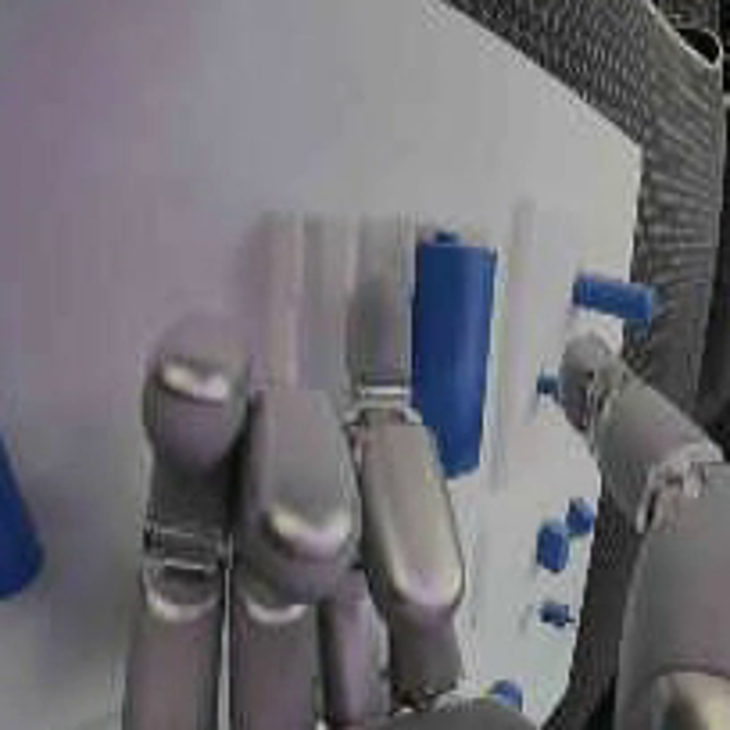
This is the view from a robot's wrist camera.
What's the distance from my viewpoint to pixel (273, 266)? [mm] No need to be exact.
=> 128
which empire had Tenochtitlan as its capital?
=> the Aztec Empire
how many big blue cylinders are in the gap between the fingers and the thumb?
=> one
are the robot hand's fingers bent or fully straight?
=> bent
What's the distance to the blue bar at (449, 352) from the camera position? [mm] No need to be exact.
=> 138
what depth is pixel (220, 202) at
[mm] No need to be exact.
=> 116
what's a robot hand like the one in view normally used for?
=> grasping and handling objects
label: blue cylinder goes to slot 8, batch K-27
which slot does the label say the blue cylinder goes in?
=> The blue cylinder goes in slot 8.
